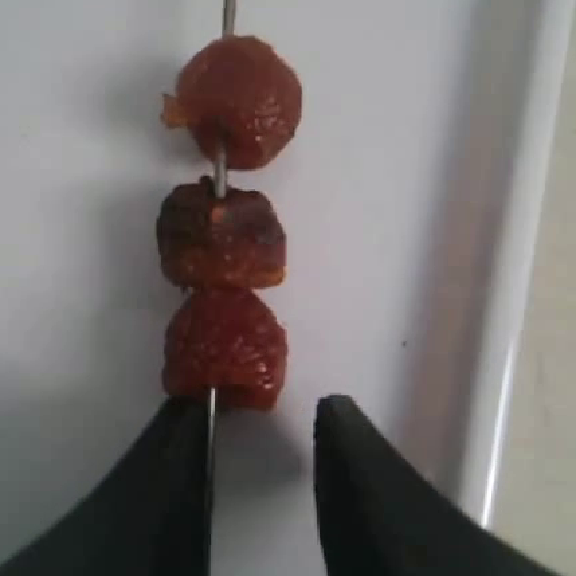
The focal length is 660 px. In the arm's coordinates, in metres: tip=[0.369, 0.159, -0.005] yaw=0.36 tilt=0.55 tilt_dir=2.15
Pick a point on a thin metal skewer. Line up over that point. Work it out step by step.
Thin metal skewer: at (208, 485)
Where the gripper would land: (266, 442)
Gap right in the picture: about -0.009 m
Gap up in the picture: about -0.006 m
Picture right, in the arm's axes = (cos(yaw), sin(yaw)) = (cos(0.36), sin(0.36)) = (0.936, 0.352)
Picture up, in the arm's axes = (-sin(yaw), cos(yaw)) = (-0.352, 0.936)
Move = gap right * picture right + gap up * picture up = -0.009 * (0.936, 0.352) + (-0.006) * (-0.352, 0.936) = (-0.006, -0.009) m
Target = tip + move = (0.369, 0.159) + (-0.006, -0.009) = (0.363, 0.150) m
Distance to move = sqrt((-0.006)^2 + (-0.009)^2) = 0.011 m
Lined up already (within 0.02 m)? 0.011 < 0.02, so yes
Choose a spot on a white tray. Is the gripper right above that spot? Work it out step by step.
White tray: at (3, 163)
Where the gripper would land: (266, 442)
Gap right in the picture: about -0.062 m
Gap up in the picture: about 0.060 m
Picture right, in the arm's axes = (cos(yaw), sin(yaw)) = (cos(0.36), sin(0.36)) = (0.936, 0.352)
Picture up, in the arm's axes = (-sin(yaw), cos(yaw)) = (-0.352, 0.936)
Move = gap right * picture right + gap up * picture up = -0.062 * (0.936, 0.352) + 0.060 * (-0.352, 0.936) = (-0.079, 0.034) m
Target = tip + move = (0.369, 0.159) + (-0.079, 0.034) = (0.290, 0.193) m
Distance to move = sqrt((-0.079)^2 + 0.034^2) = 0.086 m
Lined up (within 0.02 m)? 0.086 >= 0.02, so no
